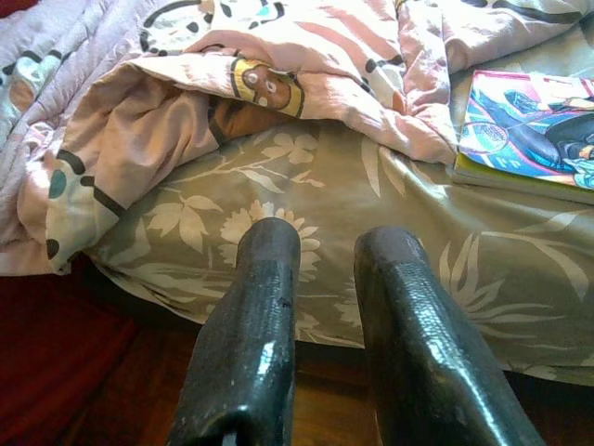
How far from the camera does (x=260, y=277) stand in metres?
0.071

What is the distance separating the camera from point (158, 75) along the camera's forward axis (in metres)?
0.347

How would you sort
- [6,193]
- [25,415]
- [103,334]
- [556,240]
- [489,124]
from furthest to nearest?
[103,334], [25,415], [6,193], [489,124], [556,240]

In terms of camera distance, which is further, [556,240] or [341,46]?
[341,46]

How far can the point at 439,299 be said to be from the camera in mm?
63

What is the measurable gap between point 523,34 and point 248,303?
0.464 m

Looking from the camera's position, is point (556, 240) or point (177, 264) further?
point (177, 264)

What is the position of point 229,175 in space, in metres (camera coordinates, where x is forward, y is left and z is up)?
(0.372, 0.067, 0.048)

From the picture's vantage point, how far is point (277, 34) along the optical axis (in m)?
0.371

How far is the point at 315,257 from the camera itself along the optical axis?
0.353 metres

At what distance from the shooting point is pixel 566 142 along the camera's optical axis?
1.045ft

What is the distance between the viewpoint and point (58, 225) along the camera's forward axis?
0.354 meters

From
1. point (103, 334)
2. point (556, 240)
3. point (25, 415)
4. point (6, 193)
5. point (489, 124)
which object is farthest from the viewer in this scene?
point (103, 334)

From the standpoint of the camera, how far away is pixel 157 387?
0.724 meters

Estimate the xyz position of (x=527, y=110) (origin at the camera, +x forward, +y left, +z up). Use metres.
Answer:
(0.347, -0.216, 0.107)

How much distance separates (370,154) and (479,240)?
0.393ft

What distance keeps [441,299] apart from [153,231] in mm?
374

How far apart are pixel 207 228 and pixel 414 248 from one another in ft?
1.044

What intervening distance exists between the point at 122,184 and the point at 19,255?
0.585ft

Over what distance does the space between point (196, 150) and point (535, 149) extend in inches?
12.18

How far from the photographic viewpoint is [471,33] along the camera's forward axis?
1.264 ft

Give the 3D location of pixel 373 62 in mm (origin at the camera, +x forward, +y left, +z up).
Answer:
(365, -75, 158)

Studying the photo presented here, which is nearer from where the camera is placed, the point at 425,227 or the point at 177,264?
the point at 425,227
